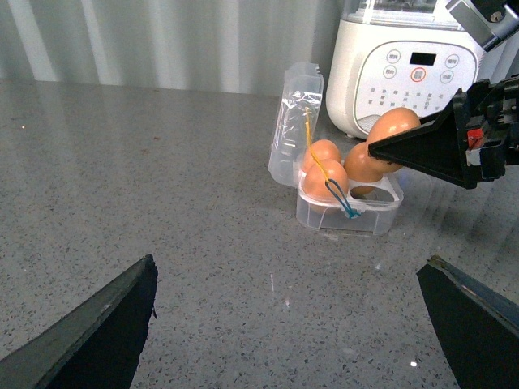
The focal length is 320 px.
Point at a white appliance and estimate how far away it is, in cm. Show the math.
Location: (404, 54)
Endpoints: (331, 69), (478, 69)
Span in the image = 478 - 331 = 147 px
Physical span ~ 19.7 cm
Distance = focal length * physical span / span in the image = 320 * 19.7 / 147 = 42.9 cm
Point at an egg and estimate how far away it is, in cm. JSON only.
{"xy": [401, 119], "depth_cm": 27.9}
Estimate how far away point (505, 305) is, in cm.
7.6
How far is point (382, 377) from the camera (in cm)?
19.5
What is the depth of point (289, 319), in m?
0.23
